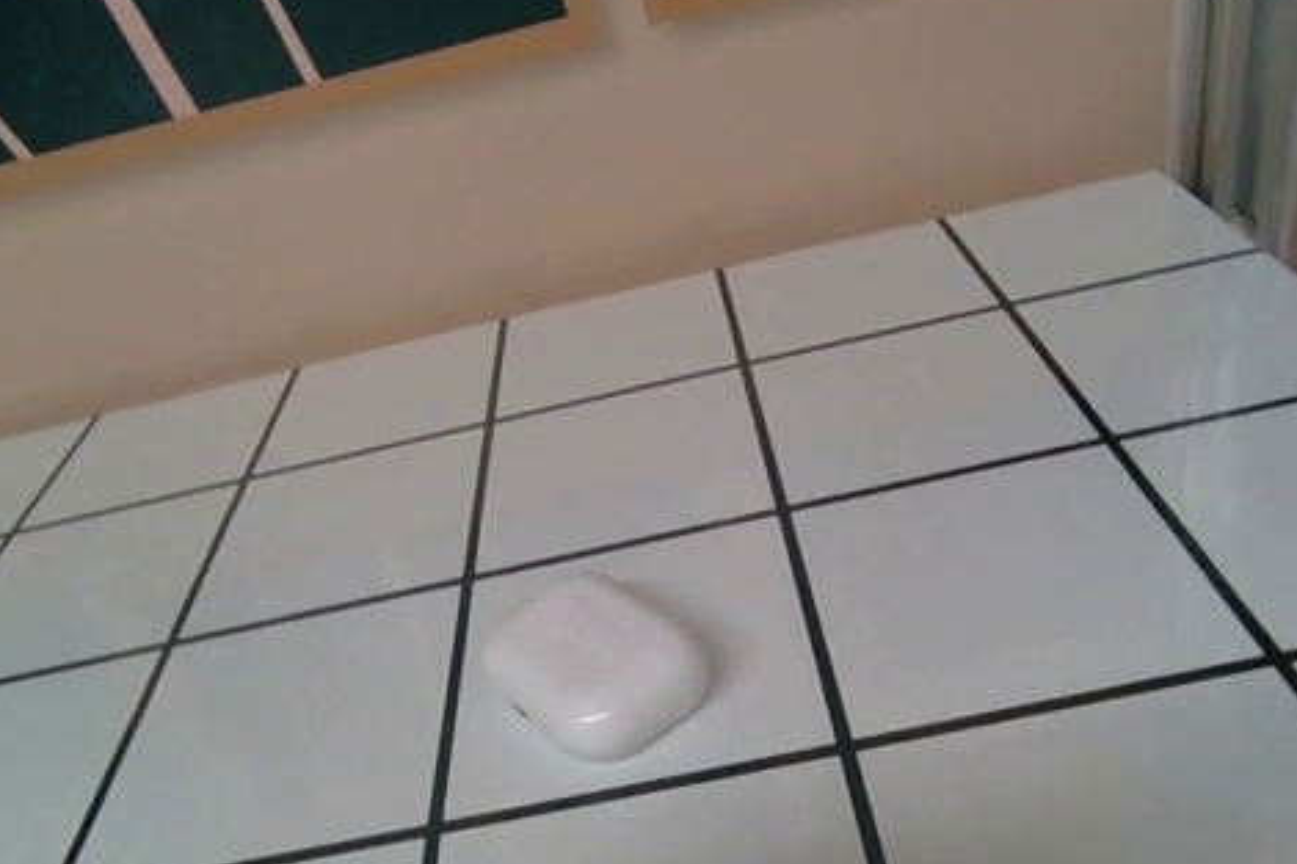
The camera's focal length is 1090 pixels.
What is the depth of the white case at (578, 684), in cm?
27.7
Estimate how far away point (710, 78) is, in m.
0.459
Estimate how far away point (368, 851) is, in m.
0.260
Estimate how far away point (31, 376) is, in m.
0.511
